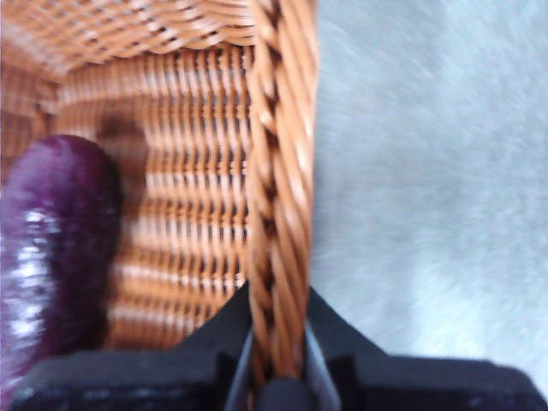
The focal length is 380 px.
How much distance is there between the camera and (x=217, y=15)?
142 mm

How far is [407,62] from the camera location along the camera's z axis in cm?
15.7

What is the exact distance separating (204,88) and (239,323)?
0.103 m

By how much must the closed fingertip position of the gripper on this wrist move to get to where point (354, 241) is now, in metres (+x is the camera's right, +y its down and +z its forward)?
(0.031, -0.010, 0.030)

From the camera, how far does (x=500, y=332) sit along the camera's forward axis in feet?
0.481

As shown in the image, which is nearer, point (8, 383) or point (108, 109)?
point (8, 383)

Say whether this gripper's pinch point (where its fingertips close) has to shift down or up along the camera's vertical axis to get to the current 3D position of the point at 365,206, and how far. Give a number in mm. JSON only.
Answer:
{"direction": "up", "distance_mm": 25}

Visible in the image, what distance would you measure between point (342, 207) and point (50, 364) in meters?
0.127

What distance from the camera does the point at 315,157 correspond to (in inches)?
6.69

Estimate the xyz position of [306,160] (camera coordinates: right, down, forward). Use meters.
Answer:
(0.006, -0.010, 0.088)

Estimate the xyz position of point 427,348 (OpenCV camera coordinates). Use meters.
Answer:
(0.059, 0.058, 0.155)

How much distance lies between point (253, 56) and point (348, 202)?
0.231 feet

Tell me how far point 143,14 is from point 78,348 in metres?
0.135

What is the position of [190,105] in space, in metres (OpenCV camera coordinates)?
(-0.037, -0.041, 0.160)

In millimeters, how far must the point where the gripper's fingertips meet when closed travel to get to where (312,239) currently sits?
41

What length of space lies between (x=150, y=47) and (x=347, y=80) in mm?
84

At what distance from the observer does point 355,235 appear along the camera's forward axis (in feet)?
0.538

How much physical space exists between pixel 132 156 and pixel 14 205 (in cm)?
4.7

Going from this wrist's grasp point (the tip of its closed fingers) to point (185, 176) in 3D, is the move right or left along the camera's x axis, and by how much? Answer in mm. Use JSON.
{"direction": "left", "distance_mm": 39}

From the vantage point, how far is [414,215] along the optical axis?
156 millimetres

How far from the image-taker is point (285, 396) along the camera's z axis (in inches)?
2.90

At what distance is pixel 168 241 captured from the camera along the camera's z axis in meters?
0.162

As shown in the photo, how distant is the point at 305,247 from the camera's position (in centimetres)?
8.9

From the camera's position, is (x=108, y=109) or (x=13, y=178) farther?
(x=108, y=109)
